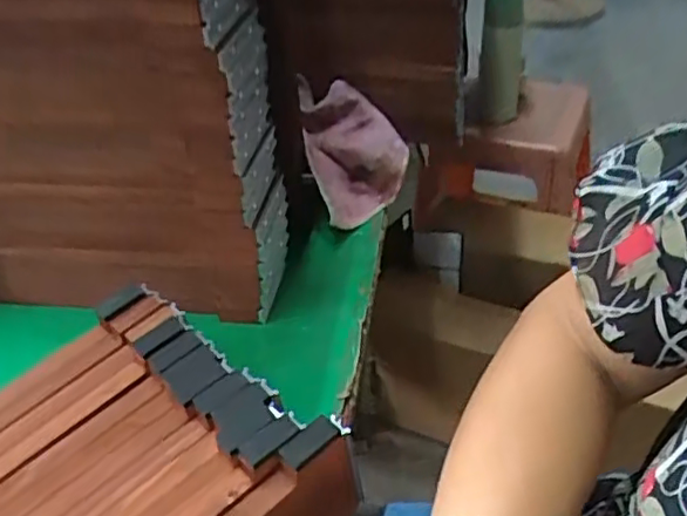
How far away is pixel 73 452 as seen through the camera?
0.392 m

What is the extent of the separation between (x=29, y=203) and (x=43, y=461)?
21.2cm

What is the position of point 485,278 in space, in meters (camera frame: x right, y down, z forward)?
(0.233, 0.034, 1.145)

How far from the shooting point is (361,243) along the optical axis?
618mm

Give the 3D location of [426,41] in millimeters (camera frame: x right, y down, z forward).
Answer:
(71, -185, 596)

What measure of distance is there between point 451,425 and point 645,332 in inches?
38.87

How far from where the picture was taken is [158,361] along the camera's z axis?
16.41 inches

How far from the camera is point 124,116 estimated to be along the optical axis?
0.453 meters

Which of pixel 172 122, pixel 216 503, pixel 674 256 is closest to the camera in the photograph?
pixel 674 256

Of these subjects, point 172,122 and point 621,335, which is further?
point 172,122

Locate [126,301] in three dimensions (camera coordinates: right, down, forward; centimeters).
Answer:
(-14.2, 2.9, 45.6)

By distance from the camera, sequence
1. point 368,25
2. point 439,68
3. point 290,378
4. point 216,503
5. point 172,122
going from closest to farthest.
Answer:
point 216,503 < point 172,122 < point 290,378 < point 368,25 < point 439,68

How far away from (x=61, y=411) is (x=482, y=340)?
0.699 metres

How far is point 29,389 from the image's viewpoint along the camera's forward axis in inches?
16.83

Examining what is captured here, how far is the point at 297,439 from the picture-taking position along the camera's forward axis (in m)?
0.365

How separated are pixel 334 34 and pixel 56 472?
0.356 metres

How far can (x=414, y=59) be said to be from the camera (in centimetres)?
59.5

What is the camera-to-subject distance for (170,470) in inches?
14.75

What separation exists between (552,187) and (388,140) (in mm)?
587

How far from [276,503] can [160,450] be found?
0.076 meters

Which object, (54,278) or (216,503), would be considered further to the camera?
(54,278)

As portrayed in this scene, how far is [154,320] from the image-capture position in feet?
1.449

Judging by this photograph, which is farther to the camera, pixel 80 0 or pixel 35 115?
pixel 35 115
